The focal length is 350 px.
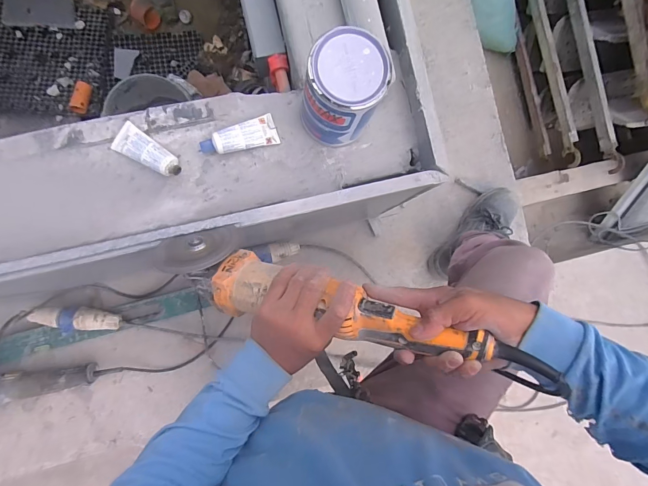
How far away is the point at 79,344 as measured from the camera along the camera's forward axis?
2.761 feet

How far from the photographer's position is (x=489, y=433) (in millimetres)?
405

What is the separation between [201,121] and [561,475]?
2.018 meters

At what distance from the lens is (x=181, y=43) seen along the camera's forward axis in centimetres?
165.6

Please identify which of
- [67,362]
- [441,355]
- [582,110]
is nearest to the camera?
[441,355]

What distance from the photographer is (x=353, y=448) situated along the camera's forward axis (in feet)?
0.937

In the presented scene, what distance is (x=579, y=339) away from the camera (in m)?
0.309

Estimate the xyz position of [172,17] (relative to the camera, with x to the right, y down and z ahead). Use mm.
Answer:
(-738, -1093, 1679)

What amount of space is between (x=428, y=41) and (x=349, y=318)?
3.170 feet

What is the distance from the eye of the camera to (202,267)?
1.400 feet

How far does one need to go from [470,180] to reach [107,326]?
39.47 inches

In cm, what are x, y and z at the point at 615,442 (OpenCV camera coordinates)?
(26.0, 17.8, 30.8)

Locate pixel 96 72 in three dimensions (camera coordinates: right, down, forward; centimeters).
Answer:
(-100.6, -75.3, 153.0)

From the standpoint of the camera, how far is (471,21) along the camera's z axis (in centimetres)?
103.3

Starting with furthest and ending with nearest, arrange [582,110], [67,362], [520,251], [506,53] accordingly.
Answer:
[506,53], [582,110], [67,362], [520,251]

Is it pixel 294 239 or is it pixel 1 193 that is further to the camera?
pixel 294 239

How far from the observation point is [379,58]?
1.354 ft

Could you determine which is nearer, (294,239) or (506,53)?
(294,239)

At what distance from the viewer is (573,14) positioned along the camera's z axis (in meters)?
1.538

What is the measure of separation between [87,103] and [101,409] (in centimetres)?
124.3

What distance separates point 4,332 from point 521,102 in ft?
7.598

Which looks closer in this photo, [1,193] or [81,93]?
[1,193]

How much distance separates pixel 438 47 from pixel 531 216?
1.285 metres
